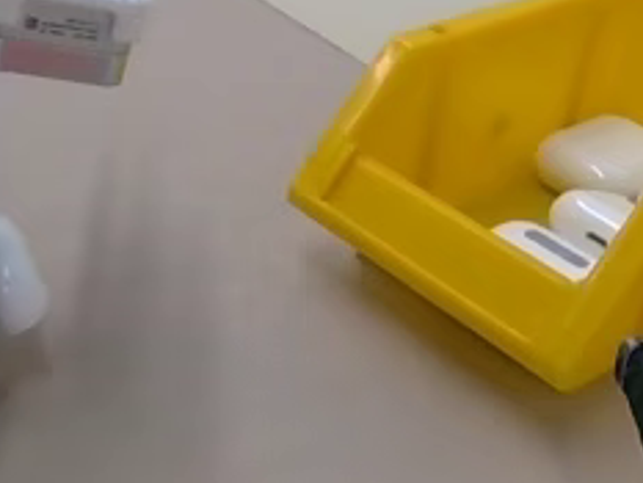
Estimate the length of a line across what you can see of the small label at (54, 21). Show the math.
Real size ≈ 2.3 cm
Edges: (20, 16), (113, 31)
Size in pixels = √((113 - 20)² + (31 - 16)²) = 94 px
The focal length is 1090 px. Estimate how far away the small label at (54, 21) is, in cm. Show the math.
Depth = focal length · real size / size in pixels = 1090 · 2.3 / 94 = 26.7 cm
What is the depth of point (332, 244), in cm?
38.2
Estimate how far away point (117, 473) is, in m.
0.293
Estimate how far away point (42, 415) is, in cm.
31.0
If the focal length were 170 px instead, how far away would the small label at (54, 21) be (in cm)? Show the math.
Depth = focal length · real size / size in pixels = 170 · 2.3 / 94 = 4.2 cm
